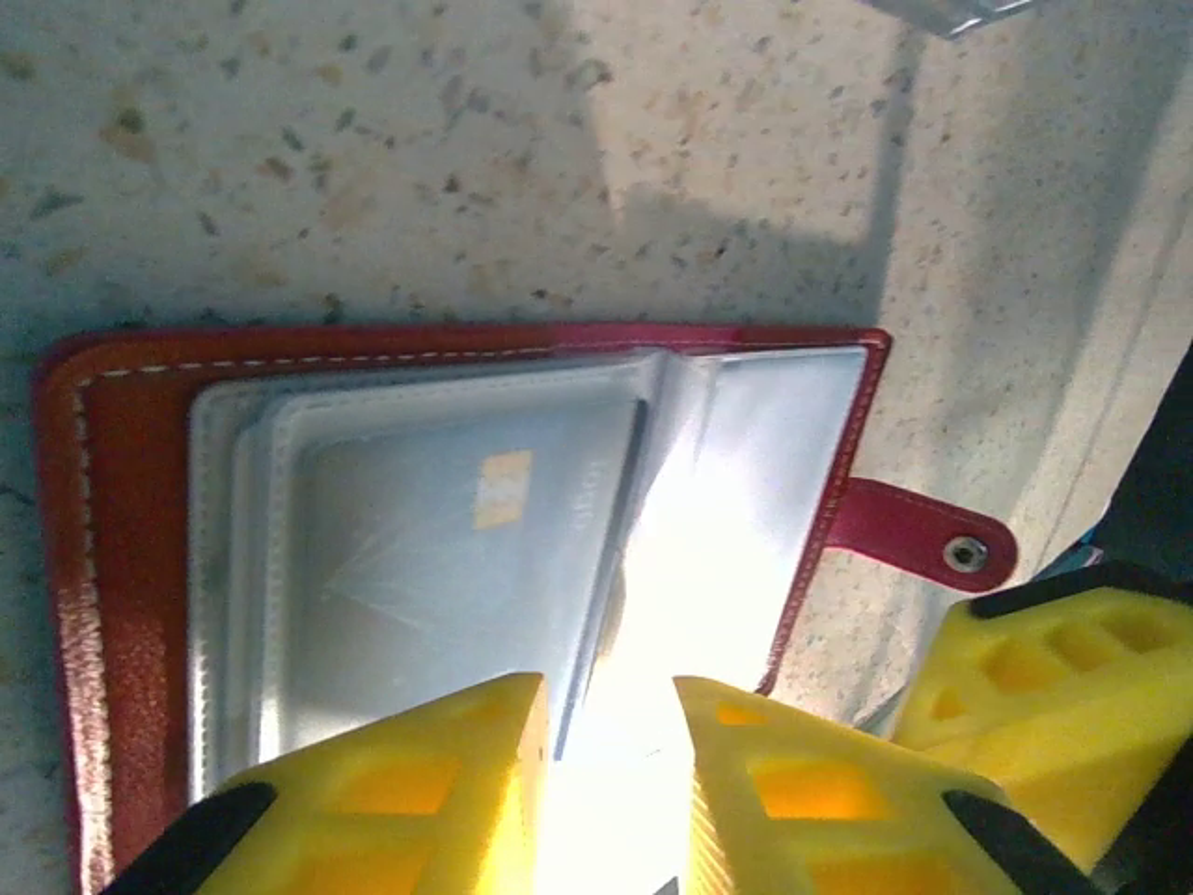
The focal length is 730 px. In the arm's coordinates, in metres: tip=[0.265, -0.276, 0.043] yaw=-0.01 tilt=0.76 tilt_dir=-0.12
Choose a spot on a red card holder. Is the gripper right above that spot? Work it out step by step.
Red card holder: at (114, 392)
Spot straight below the gripper: (476, 597)
Offset right in the picture ≈ -0.035 m
Offset up in the picture ≈ 0.047 m
Picture right, in the arm's axes = (cos(yaw), sin(yaw)) = (cos(-0.01), sin(-0.01)) = (1.000, -0.010)
Picture up, in the arm's axes = (-sin(yaw), cos(yaw)) = (0.010, 1.000)
Move = offset right * picture right + offset up * picture up = -0.035 * (1.000, -0.010) + 0.047 * (0.010, 1.000) = (-0.035, 0.047) m
Goal = tip + move = (0.265, -0.276) + (-0.035, 0.047) = (0.230, -0.229) m
Distance to move = sqrt((-0.035)^2 + 0.047^2) = 0.059 m
Lined up (within 0.02 m)? 0.059 >= 0.02, so no
